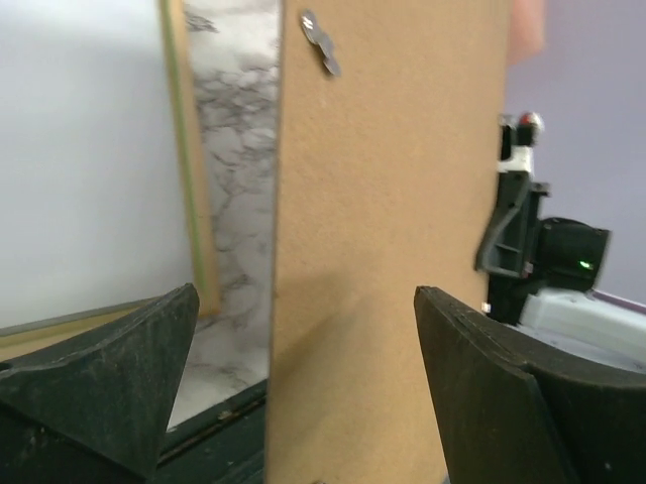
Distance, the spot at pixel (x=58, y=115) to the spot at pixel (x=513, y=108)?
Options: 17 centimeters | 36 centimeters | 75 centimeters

75 centimeters

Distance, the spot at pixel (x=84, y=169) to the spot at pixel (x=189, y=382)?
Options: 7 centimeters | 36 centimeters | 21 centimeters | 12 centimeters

21 centimeters

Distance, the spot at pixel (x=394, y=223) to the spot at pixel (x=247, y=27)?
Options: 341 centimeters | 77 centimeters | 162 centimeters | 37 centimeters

37 centimeters

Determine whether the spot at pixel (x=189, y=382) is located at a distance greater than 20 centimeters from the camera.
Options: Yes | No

Yes

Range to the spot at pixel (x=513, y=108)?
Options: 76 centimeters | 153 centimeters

76 centimeters

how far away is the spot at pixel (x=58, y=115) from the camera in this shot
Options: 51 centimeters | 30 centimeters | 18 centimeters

30 centimeters

